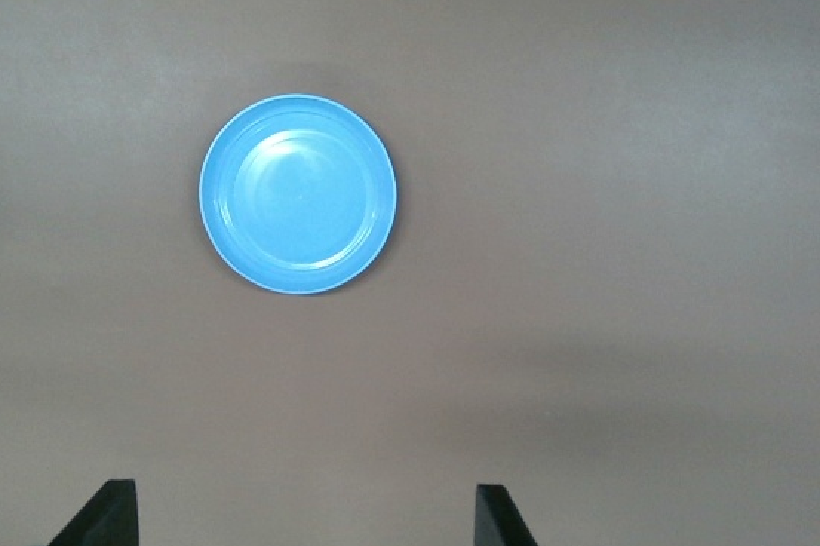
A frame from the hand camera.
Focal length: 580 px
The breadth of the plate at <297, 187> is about 20 cm.
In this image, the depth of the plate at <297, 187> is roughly 59 cm.
